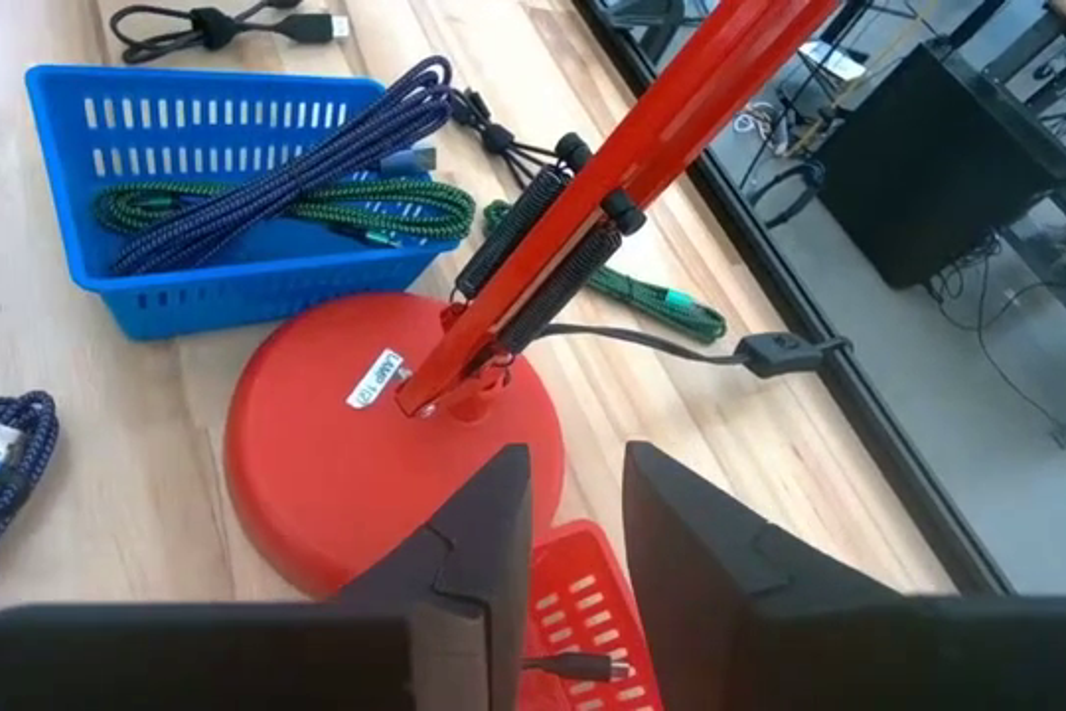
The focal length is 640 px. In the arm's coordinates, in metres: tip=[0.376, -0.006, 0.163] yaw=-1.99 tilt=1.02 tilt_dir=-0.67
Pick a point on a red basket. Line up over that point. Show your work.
Red basket: pixel (581, 615)
Going straight down, the gripper lands at: (376, 657)
Offset right in the picture ≈ 0.074 m
Offset up in the picture ≈ 0.016 m
Picture right, in the arm's axes = (cos(yaw), sin(yaw)) = (cos(-1.99), sin(-1.99)) = (-0.407, -0.913)
Picture up, in the arm's axes = (-sin(yaw), cos(yaw)) = (0.913, -0.407)
Move = offset right * picture right + offset up * picture up = 0.074 * (-0.407, -0.913) + 0.016 * (0.913, -0.407) = (-0.016, -0.074) m
New position = tip + move = (0.376, -0.006) + (-0.016, -0.074) = (0.360, -0.080) m
Length of the move = sqrt((-0.016)^2 + (-0.074)^2) = 0.076 m
Already lined up (within 0.02 m)? 0.076 >= 0.02, so no
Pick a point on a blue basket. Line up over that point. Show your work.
Blue basket: pixel (135, 125)
Going straight down, the gripper lands at: (376, 657)
Offset right in the picture ≈ -0.147 m
Offset up in the picture ≈ 0.209 m
Picture right, in the arm's axes = (cos(yaw), sin(yaw)) = (cos(-1.99), sin(-1.99)) = (-0.407, -0.913)
Picture up, in the arm's axes = (-sin(yaw), cos(yaw)) = (0.913, -0.407)
Move = offset right * picture right + offset up * picture up = -0.147 * (-0.407, -0.913) + 0.209 * (0.913, -0.407) = (0.251, 0.049) m
New position = tip + move = (0.376, -0.006) + (0.251, 0.049) = (0.627, 0.043) m
Length of the move = sqrt(0.251^2 + 0.049^2) = 0.256 m
Already lined up (within 0.02 m)? 0.256 >= 0.02, so no
